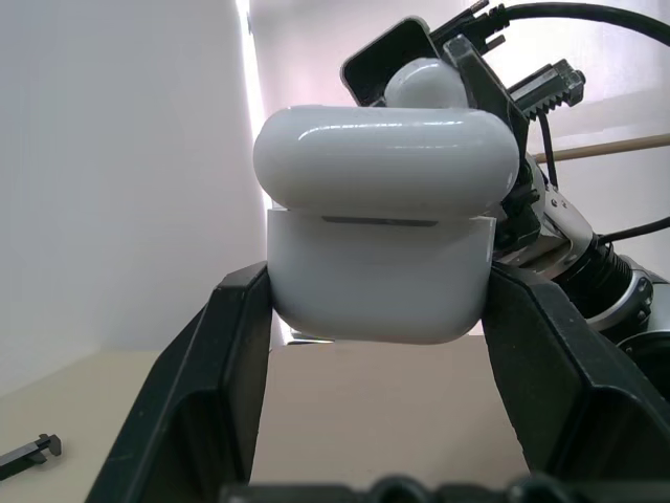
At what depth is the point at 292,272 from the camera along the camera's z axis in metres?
0.091

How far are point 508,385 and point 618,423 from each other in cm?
2.1

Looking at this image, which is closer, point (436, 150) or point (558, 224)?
point (436, 150)

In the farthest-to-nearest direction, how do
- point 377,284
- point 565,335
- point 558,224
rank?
point 558,224 → point 377,284 → point 565,335

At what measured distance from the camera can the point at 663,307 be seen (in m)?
0.270

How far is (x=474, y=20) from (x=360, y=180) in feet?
0.436

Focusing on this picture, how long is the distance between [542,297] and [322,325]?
0.045 m

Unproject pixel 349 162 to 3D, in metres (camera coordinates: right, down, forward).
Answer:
(0.003, -0.016, 0.074)

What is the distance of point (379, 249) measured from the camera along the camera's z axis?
0.087 meters

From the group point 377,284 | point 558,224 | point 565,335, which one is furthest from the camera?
point 558,224

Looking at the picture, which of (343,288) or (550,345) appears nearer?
(550,345)

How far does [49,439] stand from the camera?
0.459 metres

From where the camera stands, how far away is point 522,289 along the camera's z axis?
0.251 feet

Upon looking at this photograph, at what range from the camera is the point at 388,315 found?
9.0cm

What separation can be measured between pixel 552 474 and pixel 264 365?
57 mm

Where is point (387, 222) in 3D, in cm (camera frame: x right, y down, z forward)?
(1.2, -0.7, 8.6)

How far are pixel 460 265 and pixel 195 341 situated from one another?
0.177ft

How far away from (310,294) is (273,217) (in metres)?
0.019

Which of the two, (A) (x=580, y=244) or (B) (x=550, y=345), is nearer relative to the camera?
(B) (x=550, y=345)

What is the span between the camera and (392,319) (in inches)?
3.56

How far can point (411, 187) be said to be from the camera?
7.4 centimetres

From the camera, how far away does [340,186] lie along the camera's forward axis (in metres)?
0.076

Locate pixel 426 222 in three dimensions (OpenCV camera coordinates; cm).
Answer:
(1.9, -0.7, 8.5)
